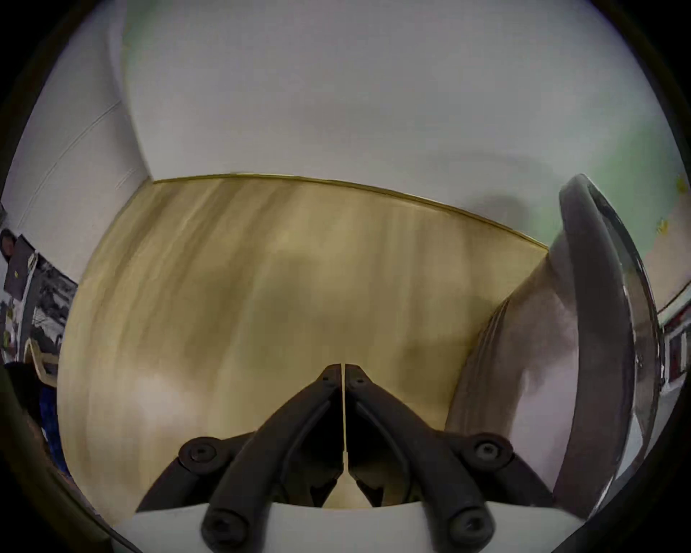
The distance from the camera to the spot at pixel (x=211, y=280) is 18.1 centimetres.
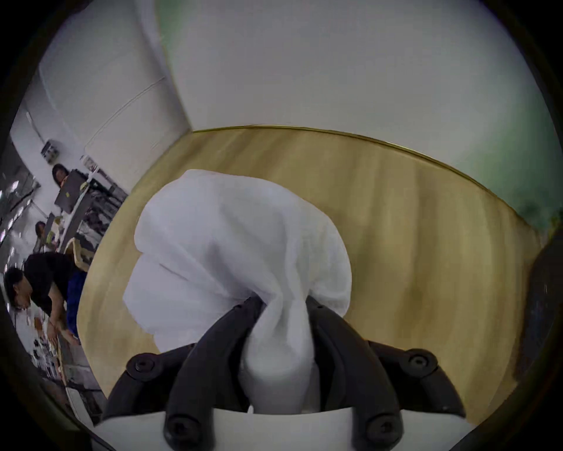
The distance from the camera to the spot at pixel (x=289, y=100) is 24.6 centimetres.
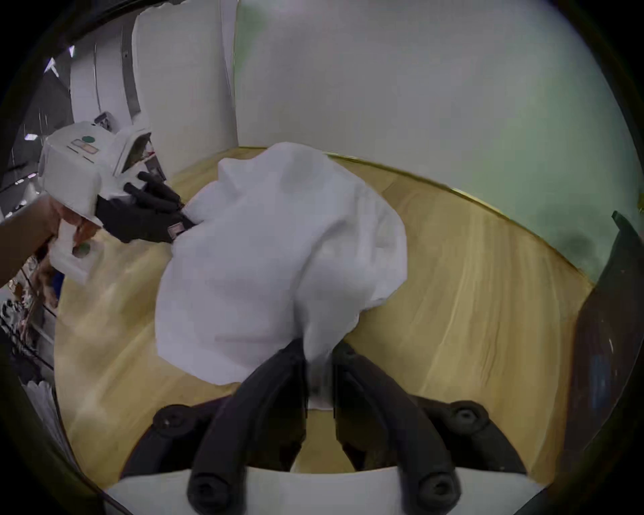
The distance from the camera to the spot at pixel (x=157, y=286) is 15.9 centimetres.
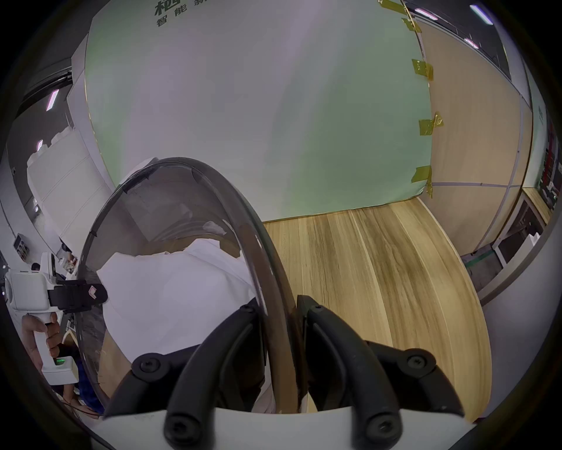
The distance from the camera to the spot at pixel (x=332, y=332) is 6.5 centimetres.
